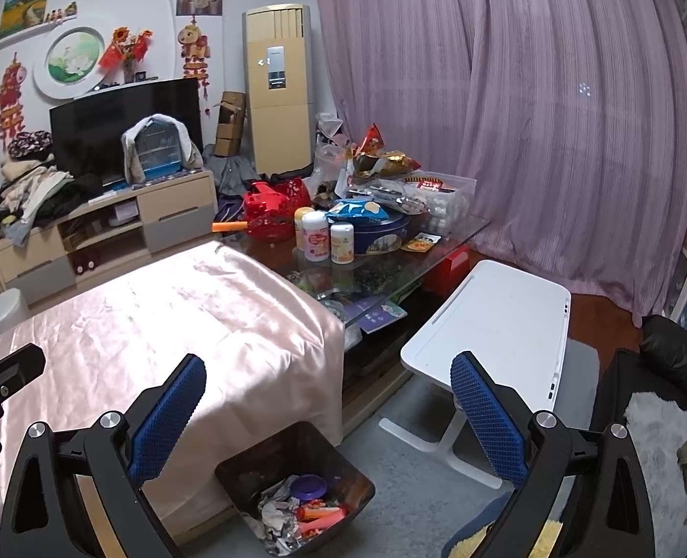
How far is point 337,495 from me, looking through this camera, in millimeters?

505 mm

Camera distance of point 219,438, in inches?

14.2 in

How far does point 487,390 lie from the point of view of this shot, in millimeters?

89 mm

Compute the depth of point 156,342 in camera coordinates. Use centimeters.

43.4 cm

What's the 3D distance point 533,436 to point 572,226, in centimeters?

162.3 cm

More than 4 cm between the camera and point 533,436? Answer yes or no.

yes

